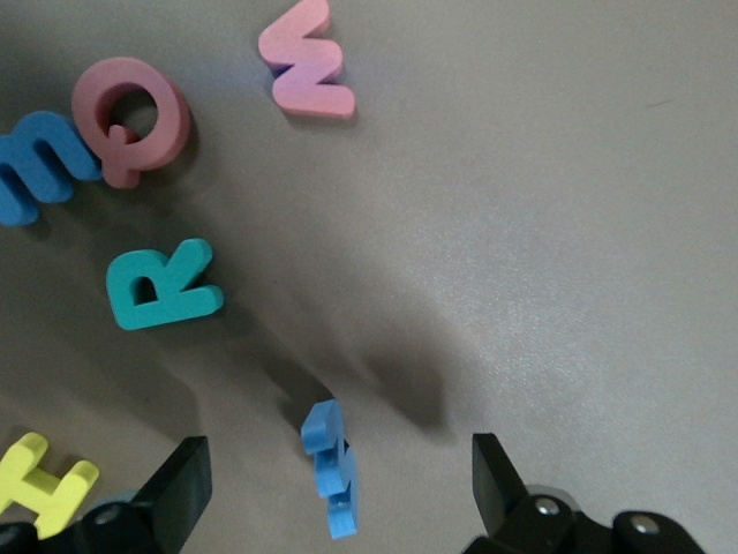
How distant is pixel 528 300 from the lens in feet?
0.52

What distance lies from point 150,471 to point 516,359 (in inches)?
5.51

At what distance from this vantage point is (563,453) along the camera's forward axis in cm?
16.9

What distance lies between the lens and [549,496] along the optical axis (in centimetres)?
10.6

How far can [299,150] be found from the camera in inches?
5.83

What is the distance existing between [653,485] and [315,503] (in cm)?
13.2

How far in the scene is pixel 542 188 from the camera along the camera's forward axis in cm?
15.4

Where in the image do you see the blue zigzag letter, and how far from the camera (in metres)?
(332, 485), 0.135 metres

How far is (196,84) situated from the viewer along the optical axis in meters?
0.14

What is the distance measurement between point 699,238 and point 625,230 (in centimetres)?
2.8

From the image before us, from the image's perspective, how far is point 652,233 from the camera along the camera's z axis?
15.8cm

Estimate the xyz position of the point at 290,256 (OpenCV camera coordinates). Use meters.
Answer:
(-0.028, -0.008, 0.153)

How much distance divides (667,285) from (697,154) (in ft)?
0.15

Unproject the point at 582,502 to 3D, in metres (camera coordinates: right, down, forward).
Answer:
(0.083, 0.088, 0.173)

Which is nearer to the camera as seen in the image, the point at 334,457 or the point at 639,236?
the point at 334,457

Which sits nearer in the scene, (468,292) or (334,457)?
(334,457)

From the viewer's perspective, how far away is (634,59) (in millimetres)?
149

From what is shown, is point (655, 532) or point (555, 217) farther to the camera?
point (555, 217)
